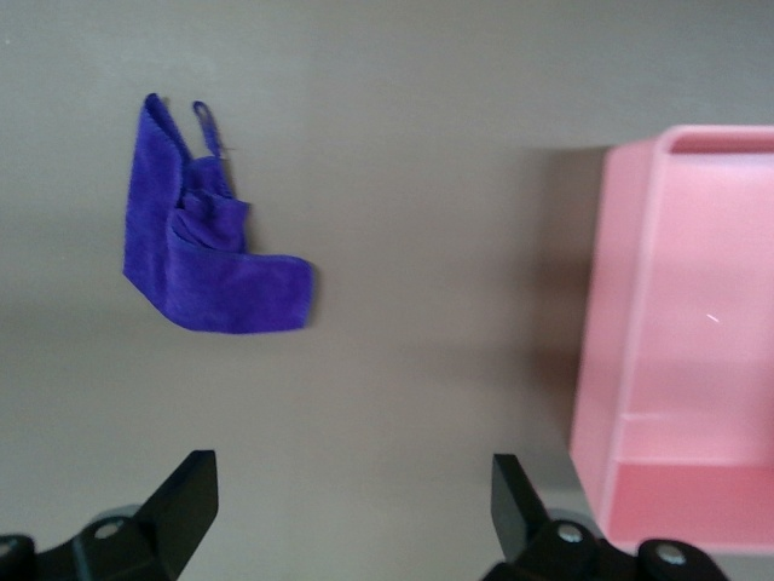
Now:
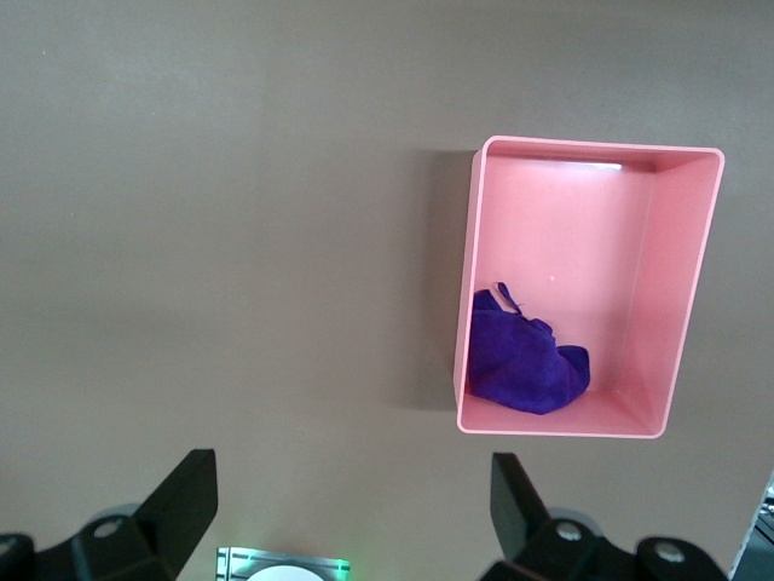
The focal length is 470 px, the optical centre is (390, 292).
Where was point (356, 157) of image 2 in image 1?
[440, 162]
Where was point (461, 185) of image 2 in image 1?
[588, 194]
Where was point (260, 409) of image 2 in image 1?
[318, 491]
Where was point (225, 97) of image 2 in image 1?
[256, 88]
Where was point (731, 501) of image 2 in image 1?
out of view
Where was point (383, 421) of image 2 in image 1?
[477, 502]
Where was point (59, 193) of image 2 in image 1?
[46, 230]
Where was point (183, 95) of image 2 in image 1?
[198, 88]
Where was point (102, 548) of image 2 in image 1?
on the gripper
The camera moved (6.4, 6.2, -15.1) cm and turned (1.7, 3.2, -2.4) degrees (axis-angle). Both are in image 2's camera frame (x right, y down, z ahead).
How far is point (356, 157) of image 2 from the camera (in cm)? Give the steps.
Match in image 1: (440, 162)
Lens distortion: small
Corrected for the turn = (440, 162) rotated by (-1.7, -3.2, 2.4) degrees = (418, 179)
Parallax in x = 418 − 356 = 62 px
Pixels from centre = 418 − 390 = 28 px
Depth = (focal length × move right − pixels from centre × move ahead) / parallax = (470 × 6.4 − 28 × (-15.1)) / 62 = (3008 − (-422.8)) / 62 = 3430.8 / 62 = 55.3 cm
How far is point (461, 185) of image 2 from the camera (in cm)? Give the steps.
Match in image 1: (588, 194)
Lens distortion: small
Corrected for the turn = (588, 194) rotated by (-1.7, -3.2, 2.4) degrees = (560, 218)
Parallax in x = 560 − 461 = 99 px
Pixels from centre = 560 − 390 = 170 px
Depth = (focal length × move right − pixels from centre × move ahead) / parallax = (470 × 6.4 − 170 × (-15.1)) / 99 = (3008 − (-2567)) / 99 = 5575 / 99 = 56.3 cm
